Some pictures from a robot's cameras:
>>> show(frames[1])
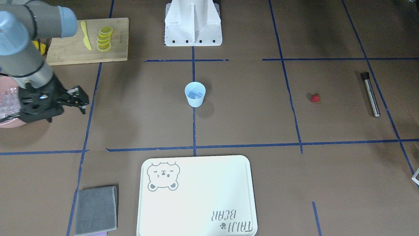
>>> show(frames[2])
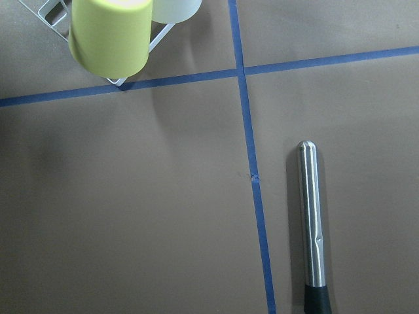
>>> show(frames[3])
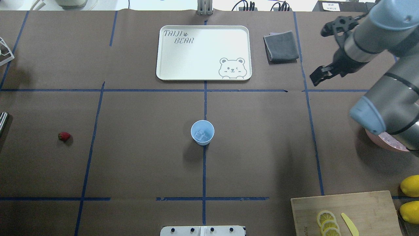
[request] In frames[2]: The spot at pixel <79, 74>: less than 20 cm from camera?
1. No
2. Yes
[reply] 1.
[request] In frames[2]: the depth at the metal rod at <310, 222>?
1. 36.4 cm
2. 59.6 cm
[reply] 1.
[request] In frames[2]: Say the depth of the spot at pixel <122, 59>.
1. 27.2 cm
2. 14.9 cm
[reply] 1.
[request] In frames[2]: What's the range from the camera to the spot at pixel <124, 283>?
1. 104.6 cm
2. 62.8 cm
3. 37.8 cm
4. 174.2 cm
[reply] 3.
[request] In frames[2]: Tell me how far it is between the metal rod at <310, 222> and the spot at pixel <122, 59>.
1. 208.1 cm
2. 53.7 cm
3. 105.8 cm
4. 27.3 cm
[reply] 4.
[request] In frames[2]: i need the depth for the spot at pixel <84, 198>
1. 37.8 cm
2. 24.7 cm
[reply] 1.
